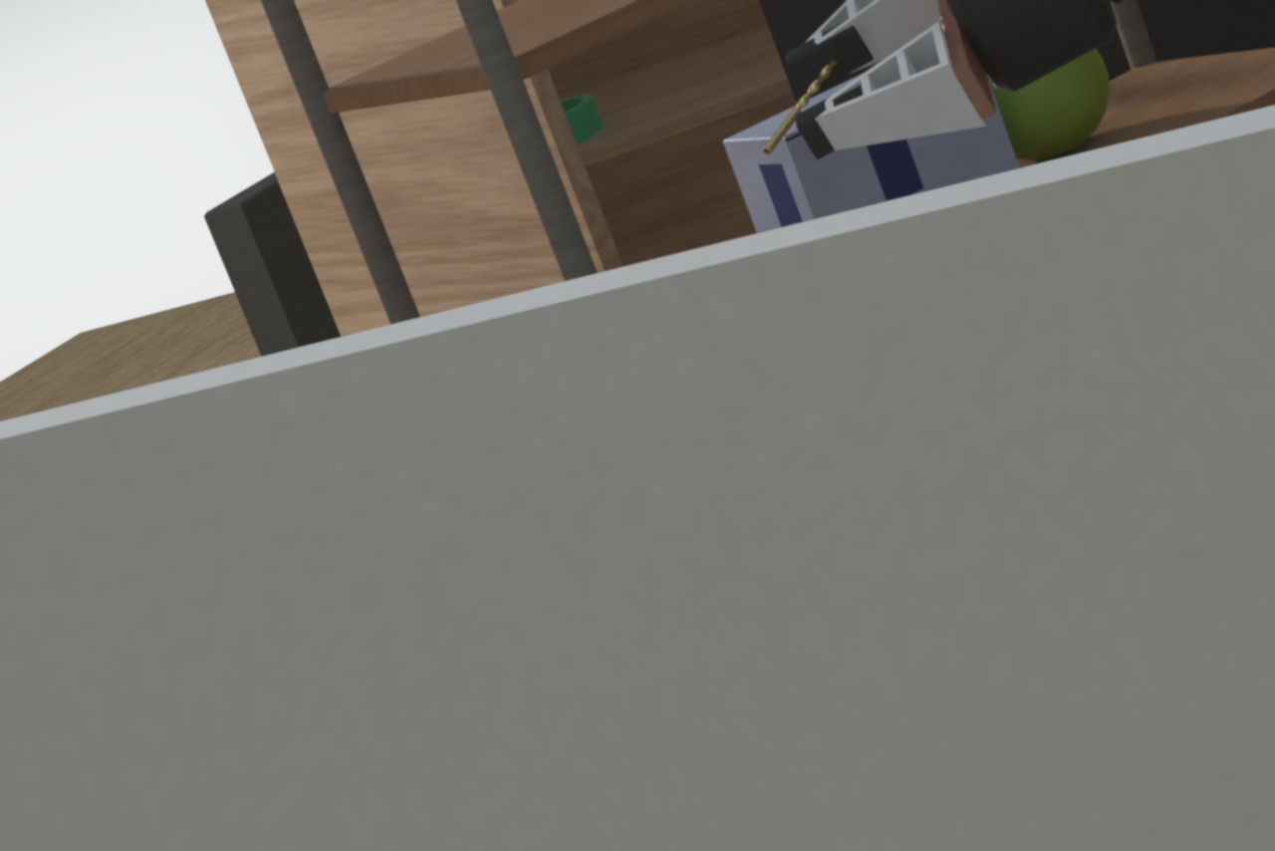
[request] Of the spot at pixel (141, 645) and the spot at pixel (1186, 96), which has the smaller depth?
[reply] The spot at pixel (141, 645) is closer to the camera.
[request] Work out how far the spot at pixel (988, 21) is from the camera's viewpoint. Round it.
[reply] About 1.2 m from the camera.
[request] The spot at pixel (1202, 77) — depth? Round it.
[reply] Roughly 1.8 m from the viewpoint.
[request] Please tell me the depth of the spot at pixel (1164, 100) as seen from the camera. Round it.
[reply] Estimated at 1.8 m.
